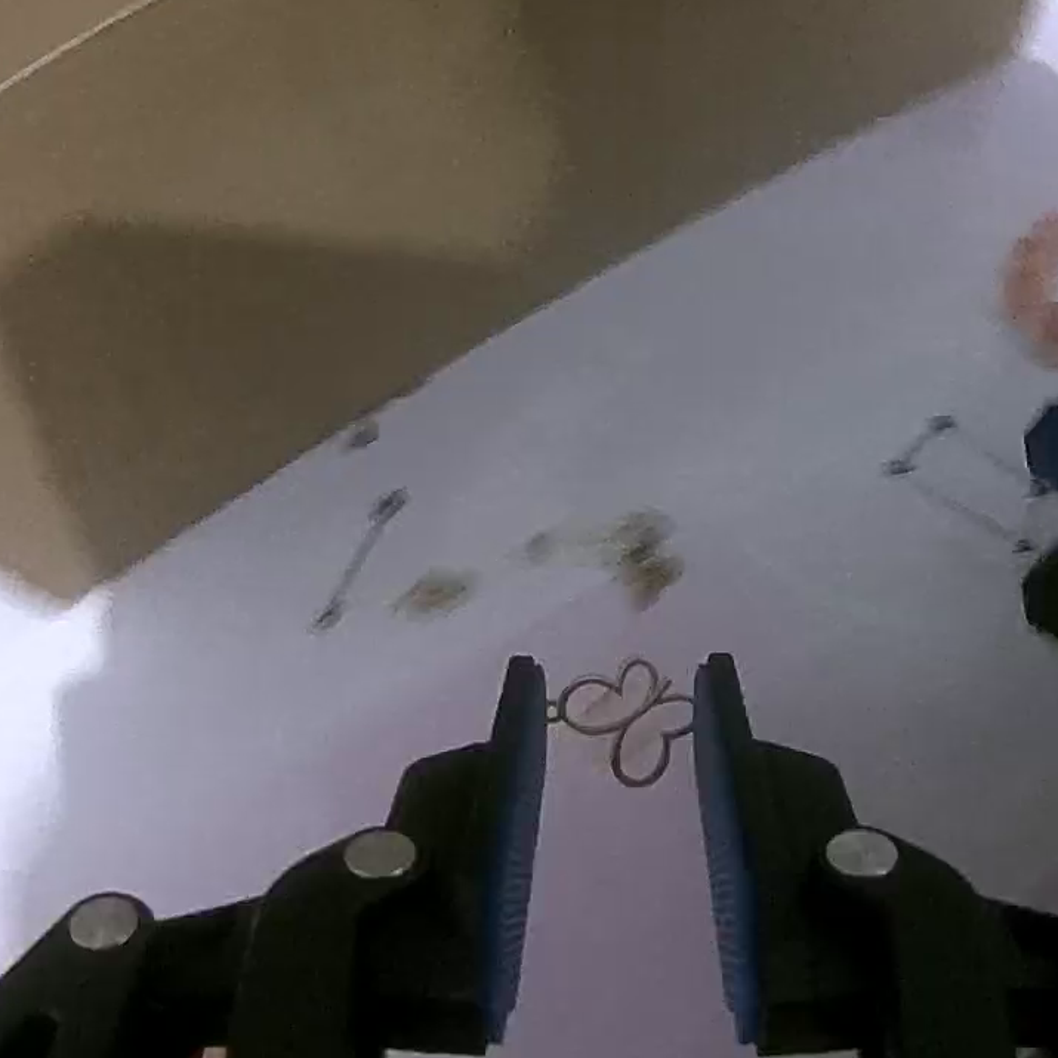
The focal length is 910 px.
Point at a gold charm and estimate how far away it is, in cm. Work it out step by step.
Pixel: (635, 739)
Edges: (582, 675), (670, 754)
Size in pixels = sqrt((670 - 582)^2 + (754 - 675)^2) = 118 px
True size ≈ 2.2 cm
Distance from the camera = focal length * true size / size in pixels = 910 * 2.2 / 118 = 17.0 cm
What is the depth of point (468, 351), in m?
0.192
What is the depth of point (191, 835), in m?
0.151
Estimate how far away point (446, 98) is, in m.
0.126
